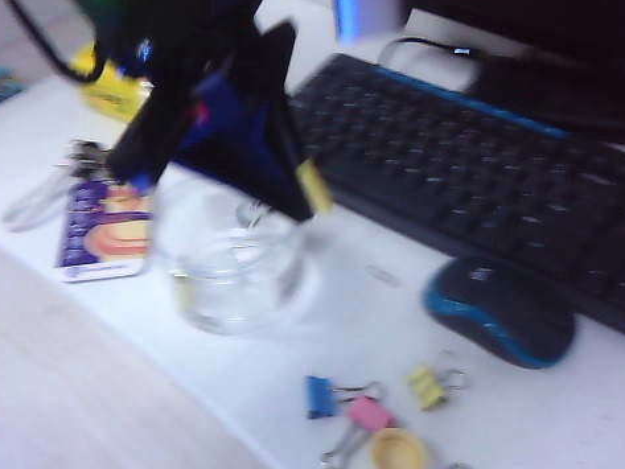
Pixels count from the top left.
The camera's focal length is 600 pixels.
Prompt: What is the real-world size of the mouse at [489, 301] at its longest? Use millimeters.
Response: The overall length of the mouse at [489, 301] works out to 90 mm.

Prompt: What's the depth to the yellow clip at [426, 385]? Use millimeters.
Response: In camera coordinates, the yellow clip at [426, 385] has a depth of 367 mm.

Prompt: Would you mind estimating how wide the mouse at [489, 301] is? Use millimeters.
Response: The mouse at [489, 301] is approximately 54 mm in width.

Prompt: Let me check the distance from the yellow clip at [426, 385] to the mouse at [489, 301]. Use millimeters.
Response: The Euclidean distance from the yellow clip at [426, 385] to the mouse at [489, 301] measures 65 mm.

